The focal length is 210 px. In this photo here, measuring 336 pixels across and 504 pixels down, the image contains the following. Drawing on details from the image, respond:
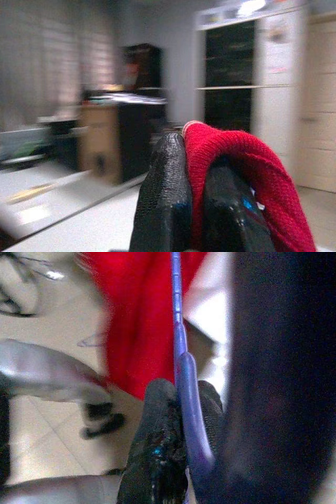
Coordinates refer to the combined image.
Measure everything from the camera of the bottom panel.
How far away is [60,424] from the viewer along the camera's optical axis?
36.03 inches

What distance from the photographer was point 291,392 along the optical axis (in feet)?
0.332

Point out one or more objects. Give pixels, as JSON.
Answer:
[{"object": "thin blue hanger", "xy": [181, 383]}]

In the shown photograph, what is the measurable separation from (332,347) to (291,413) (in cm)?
3.3

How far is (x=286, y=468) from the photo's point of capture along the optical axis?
0.222 feet

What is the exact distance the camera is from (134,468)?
0.061 m

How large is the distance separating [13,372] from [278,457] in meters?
0.455

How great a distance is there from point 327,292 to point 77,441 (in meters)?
0.965

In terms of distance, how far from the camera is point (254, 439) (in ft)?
0.218

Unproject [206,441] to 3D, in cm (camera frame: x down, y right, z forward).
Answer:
(2.3, 1.3, 7.3)

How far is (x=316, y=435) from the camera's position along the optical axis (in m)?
0.075

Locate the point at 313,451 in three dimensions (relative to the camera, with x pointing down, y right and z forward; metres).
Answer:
(0.026, 0.051, 0.073)

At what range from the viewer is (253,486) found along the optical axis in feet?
0.201

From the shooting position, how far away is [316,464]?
0.237 feet

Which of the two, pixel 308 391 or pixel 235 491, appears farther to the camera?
pixel 308 391

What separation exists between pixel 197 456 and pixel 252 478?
18mm
